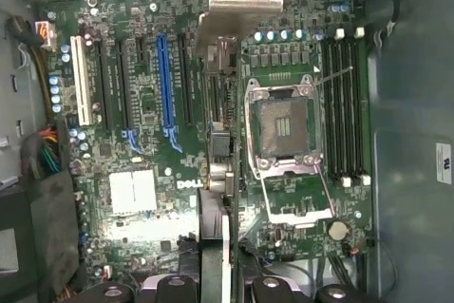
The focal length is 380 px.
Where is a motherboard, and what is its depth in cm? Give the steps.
Position in the image: (134, 191)
Edges: (70, 147), (366, 101)
Span in pixels = √((366 − 70)² + (147 − 101)²) = 300 px
Real span ≈ 30.5 cm
Distance from the camera = focal length × real span ÷ span in pixels = 380 × 30.5 ÷ 300 = 38.6 cm
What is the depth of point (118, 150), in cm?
37.8
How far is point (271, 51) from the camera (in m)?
0.38
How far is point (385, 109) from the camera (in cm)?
35.9
